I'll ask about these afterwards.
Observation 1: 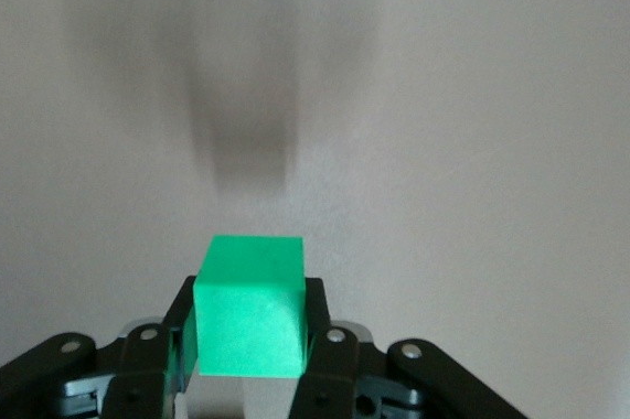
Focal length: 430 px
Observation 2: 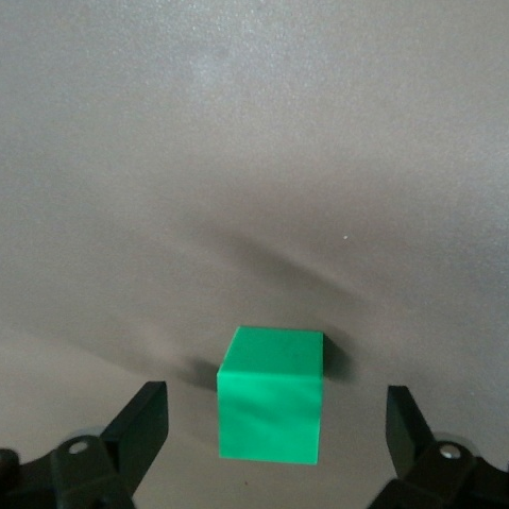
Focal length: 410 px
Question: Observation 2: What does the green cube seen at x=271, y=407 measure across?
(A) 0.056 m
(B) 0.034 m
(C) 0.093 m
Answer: (B)

